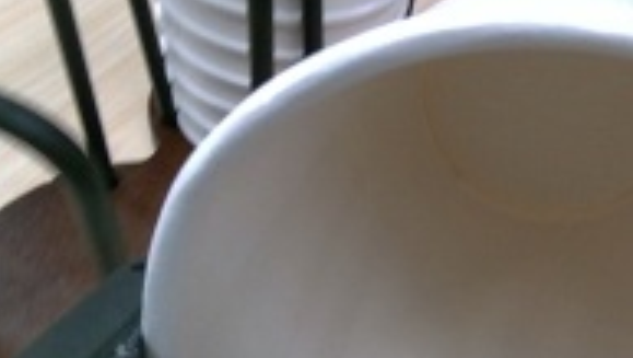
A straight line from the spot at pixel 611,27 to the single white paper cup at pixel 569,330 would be 0.081m long.
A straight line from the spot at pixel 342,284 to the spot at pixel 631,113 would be 0.077m long.
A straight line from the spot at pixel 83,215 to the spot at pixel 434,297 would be 0.066m long.
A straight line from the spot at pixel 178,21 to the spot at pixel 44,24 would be 0.133m long.
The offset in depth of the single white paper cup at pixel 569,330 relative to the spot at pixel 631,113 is -0.024m.
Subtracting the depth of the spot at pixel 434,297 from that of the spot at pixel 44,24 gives 0.228m.
